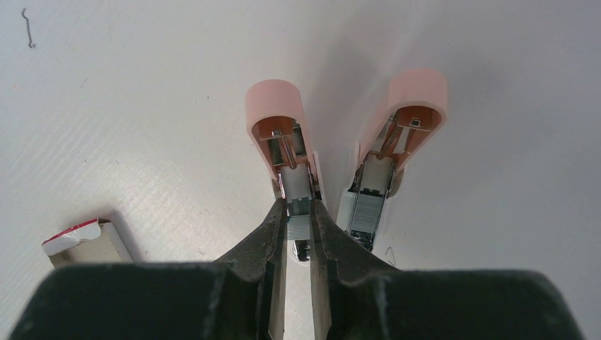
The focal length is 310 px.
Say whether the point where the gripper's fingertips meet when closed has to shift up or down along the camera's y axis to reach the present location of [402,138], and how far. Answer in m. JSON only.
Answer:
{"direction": "up", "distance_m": 0.031}

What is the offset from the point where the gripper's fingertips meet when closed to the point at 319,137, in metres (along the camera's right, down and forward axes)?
(0.011, -0.036, 0.026)

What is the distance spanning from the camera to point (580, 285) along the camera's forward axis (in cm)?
18.0

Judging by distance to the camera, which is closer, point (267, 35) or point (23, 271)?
point (267, 35)

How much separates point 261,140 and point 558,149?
0.170 meters

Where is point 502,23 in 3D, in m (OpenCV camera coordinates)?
(0.108, -0.080, 0.164)

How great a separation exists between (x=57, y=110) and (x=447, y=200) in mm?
235

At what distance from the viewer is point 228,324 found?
4.0 cm

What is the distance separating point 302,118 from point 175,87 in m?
0.103

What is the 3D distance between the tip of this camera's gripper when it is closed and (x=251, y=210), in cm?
4.4

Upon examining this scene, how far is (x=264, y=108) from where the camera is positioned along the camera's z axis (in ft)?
0.341

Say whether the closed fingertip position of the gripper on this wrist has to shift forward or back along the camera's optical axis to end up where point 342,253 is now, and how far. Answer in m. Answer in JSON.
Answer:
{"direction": "back", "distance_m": 0.067}

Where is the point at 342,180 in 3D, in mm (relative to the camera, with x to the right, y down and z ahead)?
(23, 6, 178)

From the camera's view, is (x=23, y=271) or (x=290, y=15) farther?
(x=23, y=271)

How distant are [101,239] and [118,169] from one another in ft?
0.141

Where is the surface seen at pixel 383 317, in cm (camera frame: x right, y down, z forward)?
(0.9, 1.6, 3.3)

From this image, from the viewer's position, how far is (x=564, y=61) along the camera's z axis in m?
0.165

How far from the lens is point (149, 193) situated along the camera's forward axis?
0.182m

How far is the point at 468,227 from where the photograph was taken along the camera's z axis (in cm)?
17.8

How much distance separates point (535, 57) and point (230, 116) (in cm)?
17.3

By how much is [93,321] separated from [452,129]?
181 millimetres

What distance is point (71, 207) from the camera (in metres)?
0.185

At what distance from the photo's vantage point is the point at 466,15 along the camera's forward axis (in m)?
0.164

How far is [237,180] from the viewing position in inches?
7.07
